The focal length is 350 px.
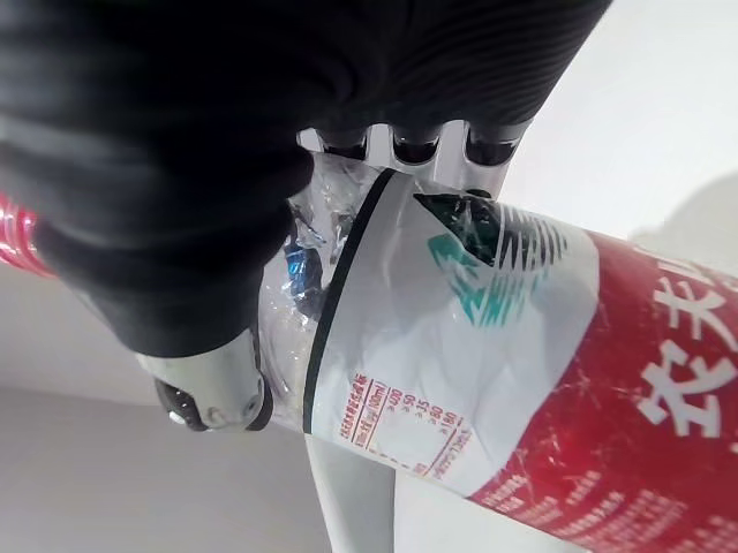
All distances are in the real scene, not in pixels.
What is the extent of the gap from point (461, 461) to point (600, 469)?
2.8cm

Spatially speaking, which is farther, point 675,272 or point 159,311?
point 675,272

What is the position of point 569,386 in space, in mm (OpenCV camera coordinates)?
(44, 21, 74)

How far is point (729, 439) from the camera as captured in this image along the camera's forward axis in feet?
0.224

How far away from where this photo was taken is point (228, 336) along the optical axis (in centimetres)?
6.4

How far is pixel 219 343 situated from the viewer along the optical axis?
2.50 inches

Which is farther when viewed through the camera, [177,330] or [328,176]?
[328,176]

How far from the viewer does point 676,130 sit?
0.595ft

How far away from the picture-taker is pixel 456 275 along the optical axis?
0.266 feet

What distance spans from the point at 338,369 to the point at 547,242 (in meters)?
0.058

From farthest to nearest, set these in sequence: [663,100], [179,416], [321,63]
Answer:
[663,100] → [179,416] → [321,63]

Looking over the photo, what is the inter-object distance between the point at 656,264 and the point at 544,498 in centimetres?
6.2

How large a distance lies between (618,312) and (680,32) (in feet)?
0.693

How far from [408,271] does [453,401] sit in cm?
3.1

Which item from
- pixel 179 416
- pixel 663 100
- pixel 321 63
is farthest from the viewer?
pixel 663 100

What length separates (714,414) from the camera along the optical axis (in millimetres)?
69

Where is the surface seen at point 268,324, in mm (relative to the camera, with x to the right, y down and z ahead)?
(-23, 9, 87)

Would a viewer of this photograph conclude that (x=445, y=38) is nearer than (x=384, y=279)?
Yes

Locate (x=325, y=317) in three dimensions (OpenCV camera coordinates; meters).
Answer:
(-0.008, 0.007, 0.083)

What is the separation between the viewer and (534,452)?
0.076 metres

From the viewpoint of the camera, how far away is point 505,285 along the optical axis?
79mm

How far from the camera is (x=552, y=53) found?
63 millimetres

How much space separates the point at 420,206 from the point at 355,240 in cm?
1.9
